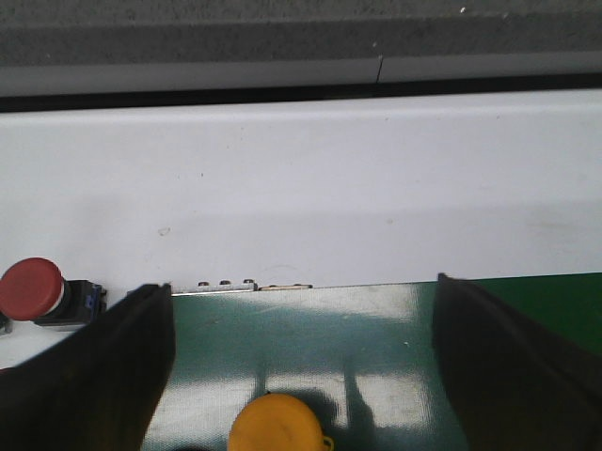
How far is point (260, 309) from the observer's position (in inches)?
10.74

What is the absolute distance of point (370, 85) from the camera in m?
0.412

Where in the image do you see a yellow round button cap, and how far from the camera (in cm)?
(279,426), 20.7 cm

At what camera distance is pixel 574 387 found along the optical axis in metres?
0.068

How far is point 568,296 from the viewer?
27.1 centimetres

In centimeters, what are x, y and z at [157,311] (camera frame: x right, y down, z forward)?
(-3.1, 2.3, 10.1)

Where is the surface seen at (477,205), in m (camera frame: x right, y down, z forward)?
(0.140, 0.000, 0.369)

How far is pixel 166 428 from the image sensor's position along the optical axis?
0.821ft

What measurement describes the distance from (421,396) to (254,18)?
0.264 meters

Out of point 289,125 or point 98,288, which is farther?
point 289,125

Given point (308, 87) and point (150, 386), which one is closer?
point (150, 386)

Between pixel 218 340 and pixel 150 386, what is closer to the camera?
pixel 150 386

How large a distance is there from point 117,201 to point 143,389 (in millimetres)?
310

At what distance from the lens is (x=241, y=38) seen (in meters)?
0.337

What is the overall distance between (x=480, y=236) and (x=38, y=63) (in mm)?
367

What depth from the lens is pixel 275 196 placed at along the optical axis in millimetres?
376

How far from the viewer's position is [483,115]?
40.4 centimetres

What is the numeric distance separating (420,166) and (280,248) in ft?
0.445
